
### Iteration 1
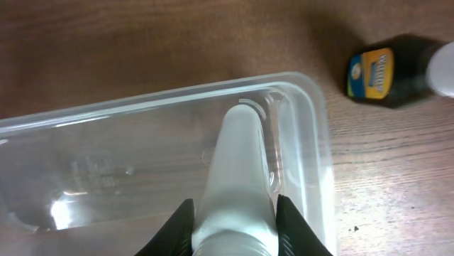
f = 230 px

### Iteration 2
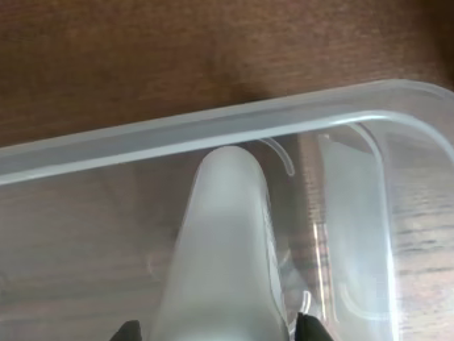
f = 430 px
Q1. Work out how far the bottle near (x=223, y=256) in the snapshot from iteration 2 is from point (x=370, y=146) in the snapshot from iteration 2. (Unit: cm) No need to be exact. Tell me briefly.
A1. Roughly 11 centimetres in a straight line.

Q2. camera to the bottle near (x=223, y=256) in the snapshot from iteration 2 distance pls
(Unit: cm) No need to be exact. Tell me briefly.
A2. Close to 9 centimetres.

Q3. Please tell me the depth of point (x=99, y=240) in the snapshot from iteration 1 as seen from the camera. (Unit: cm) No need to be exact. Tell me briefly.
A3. The depth is 25 centimetres.

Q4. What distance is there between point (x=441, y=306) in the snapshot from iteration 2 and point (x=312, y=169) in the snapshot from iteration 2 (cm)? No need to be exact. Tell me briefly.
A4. approx 9 centimetres

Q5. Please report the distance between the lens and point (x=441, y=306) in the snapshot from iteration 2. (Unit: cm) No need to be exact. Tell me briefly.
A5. Its depth is about 20 centimetres.

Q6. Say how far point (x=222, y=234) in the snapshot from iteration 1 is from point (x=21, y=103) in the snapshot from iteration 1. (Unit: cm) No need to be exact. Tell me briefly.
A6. It's about 26 centimetres.

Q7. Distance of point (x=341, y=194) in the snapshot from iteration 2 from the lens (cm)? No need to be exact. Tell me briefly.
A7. It's 18 centimetres away.

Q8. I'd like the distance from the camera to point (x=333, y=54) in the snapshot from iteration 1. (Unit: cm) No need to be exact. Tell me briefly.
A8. 21 centimetres or so.

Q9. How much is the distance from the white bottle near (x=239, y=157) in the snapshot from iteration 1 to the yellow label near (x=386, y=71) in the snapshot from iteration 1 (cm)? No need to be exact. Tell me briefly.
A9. I get 13 centimetres.

